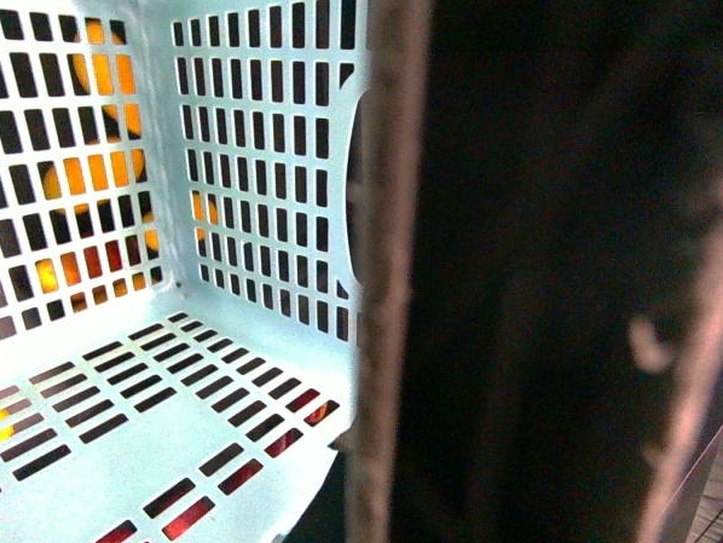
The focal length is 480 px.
The slotted basket floor located at (158,448): more than 0.1 m from the lens or not? Yes or no?
Answer: yes
What distance is there between the slotted basket floor located at (158,448) and pixel (532,121)?
Answer: ~0.227 m
distance camera pixel (56,340)
Answer: ~0.283 m
please estimate depth for pixel (298,97)
Answer: ~0.254 m
Work out which of pixel (495,237) and pixel (106,405) is closer to the camera.
Answer: pixel (495,237)
which is deeper pixel (4,536) or pixel (532,121)
Answer: pixel (4,536)
depth from camera for pixel (143,485)
Answer: ~0.217 m
how far pixel (4,536) from pixel (106,405)
Answer: ~0.075 m
